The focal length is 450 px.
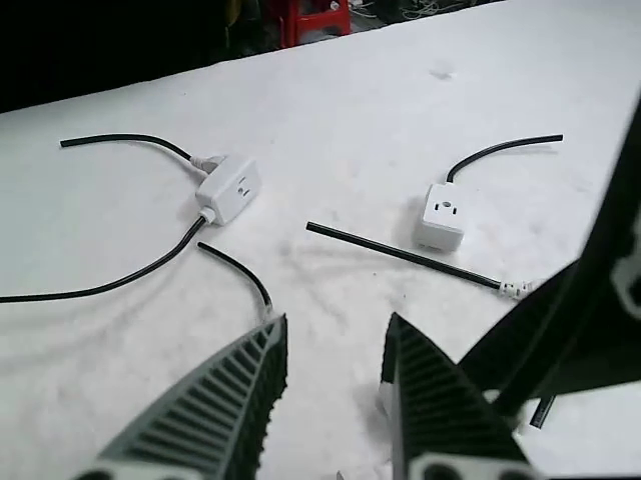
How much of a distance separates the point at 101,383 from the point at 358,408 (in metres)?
0.140

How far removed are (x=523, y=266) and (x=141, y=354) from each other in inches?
9.22

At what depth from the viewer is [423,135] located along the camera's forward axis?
36.9 centimetres

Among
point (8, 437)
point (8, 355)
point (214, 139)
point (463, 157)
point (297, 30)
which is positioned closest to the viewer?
point (8, 437)

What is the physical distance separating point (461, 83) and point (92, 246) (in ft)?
1.104

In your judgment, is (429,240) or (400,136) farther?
(400,136)

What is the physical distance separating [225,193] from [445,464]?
0.861 ft

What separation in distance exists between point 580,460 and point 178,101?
15.87 inches

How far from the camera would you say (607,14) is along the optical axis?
1.585 ft

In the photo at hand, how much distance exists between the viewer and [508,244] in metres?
0.294

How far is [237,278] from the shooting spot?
0.289 metres

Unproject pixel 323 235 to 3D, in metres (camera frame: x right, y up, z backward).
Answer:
(0.001, 0.003, -0.286)

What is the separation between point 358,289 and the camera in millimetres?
278

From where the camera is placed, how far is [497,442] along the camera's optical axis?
8.0 cm

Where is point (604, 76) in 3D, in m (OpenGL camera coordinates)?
(0.256, 0.148, -0.409)

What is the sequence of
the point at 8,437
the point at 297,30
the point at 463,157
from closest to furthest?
the point at 8,437 < the point at 463,157 < the point at 297,30

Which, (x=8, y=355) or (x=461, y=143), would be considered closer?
(x=8, y=355)

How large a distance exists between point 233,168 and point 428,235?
0.141 meters

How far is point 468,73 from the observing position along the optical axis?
16.70 inches

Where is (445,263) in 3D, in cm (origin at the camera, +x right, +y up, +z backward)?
(7.9, -1.5, -28.7)

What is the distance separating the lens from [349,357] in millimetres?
250

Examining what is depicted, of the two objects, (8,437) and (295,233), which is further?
(295,233)

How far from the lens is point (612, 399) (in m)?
0.228
